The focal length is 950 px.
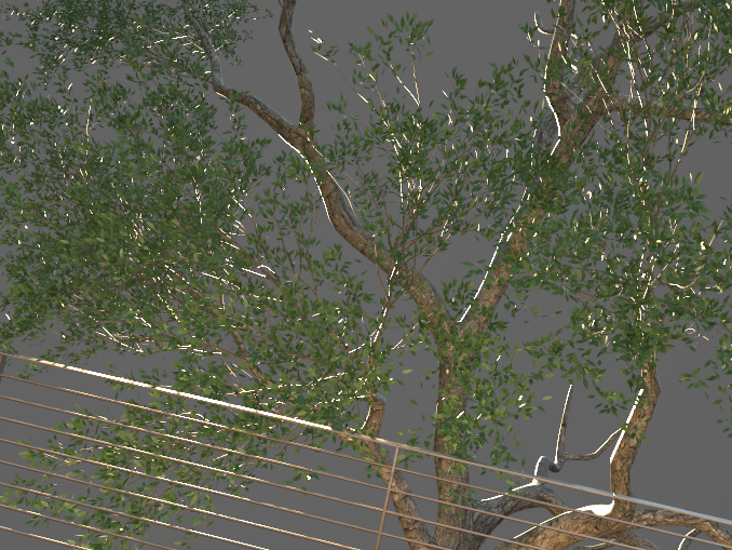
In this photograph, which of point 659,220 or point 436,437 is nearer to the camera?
point 659,220

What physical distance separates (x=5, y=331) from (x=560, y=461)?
8.18 m

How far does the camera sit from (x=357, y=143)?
6.62m

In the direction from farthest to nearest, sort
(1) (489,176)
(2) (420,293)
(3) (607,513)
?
1. (2) (420,293)
2. (3) (607,513)
3. (1) (489,176)

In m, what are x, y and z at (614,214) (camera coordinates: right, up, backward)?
(2.02, 0.49, -7.64)

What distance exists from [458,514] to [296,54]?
225 inches

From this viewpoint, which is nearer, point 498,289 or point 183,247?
point 183,247

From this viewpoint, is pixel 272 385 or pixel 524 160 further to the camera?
pixel 524 160

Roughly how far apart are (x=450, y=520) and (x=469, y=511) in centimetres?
26

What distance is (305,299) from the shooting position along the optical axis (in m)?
6.47

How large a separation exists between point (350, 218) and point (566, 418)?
5512mm

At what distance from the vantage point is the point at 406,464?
6.56 m

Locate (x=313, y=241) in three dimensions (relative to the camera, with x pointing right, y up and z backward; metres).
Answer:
(-0.43, 0.28, -7.88)

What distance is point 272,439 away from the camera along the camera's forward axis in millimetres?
3784

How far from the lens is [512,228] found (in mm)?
5846

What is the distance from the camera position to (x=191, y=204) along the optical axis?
781 centimetres

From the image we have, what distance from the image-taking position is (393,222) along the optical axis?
22.9 ft

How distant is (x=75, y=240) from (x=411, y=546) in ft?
15.5

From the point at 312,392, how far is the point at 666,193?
2.57 metres

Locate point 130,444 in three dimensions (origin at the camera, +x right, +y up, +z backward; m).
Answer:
(-1.71, -1.23, -7.13)

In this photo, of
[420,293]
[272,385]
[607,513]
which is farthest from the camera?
[420,293]

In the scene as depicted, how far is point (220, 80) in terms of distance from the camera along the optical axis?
11698mm

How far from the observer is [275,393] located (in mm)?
6514
